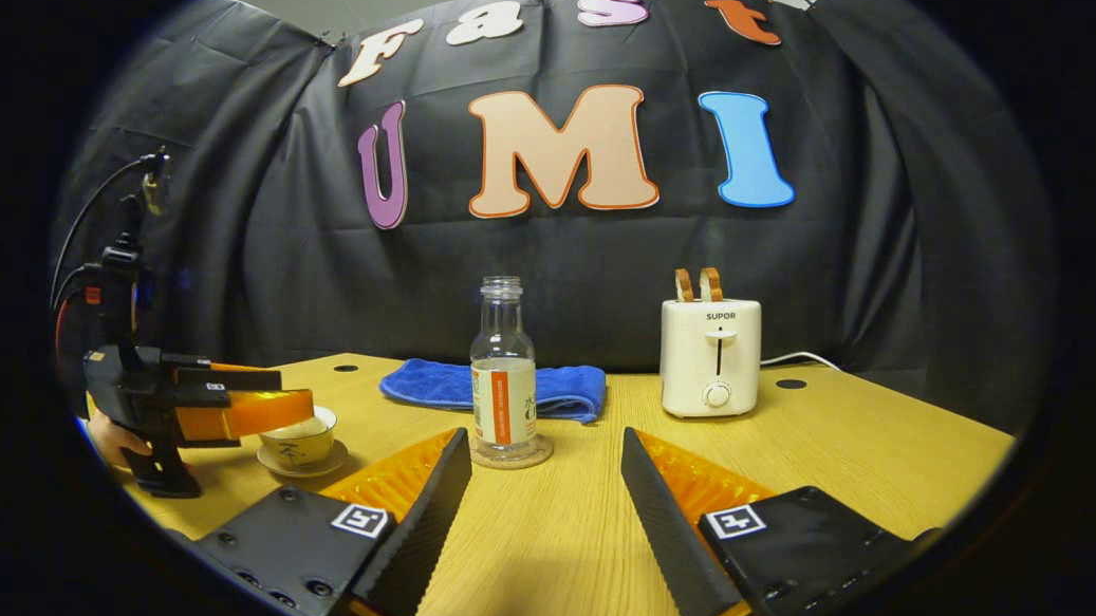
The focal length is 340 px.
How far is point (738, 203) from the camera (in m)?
0.531
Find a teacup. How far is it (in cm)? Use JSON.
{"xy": [298, 441], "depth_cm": 18.4}
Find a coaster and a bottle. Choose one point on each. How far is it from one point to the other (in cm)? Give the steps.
Coaster: at (512, 455), depth ~ 28.0 cm
Bottle: at (501, 372), depth ~ 27.7 cm
Difference across the image ~ 9.7 cm
Depth difference = 28.0 - 27.7 = 0.3 cm
Distance = sqrt(difference across the image**2 + depth difference**2) = sqrt(9.7**2 + 0.3**2) = 9.7 cm
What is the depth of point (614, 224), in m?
0.590
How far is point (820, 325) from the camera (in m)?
0.508
